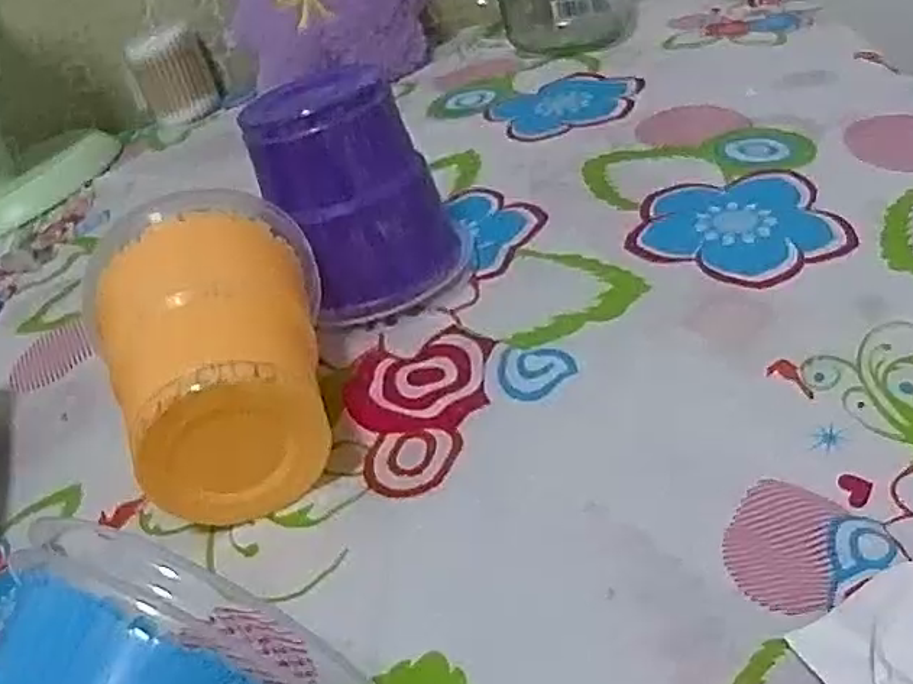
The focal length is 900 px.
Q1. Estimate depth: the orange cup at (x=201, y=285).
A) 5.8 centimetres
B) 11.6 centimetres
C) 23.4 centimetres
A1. C) 23.4 centimetres

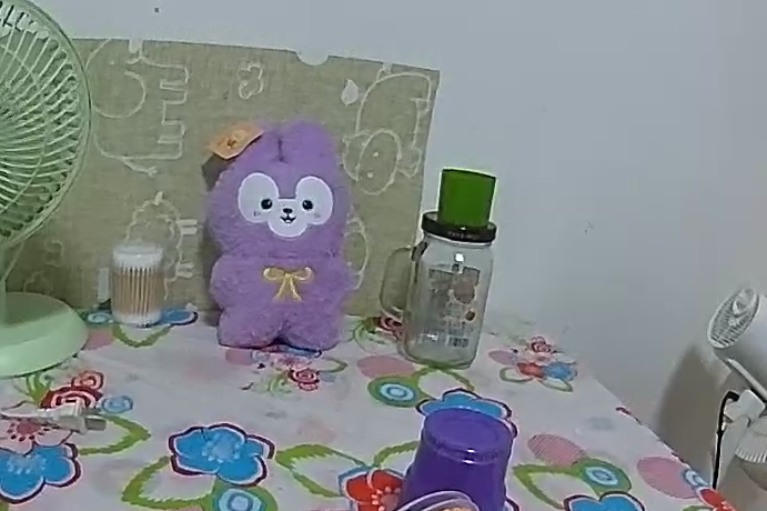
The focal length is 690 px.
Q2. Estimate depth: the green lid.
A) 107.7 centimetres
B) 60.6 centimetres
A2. B) 60.6 centimetres

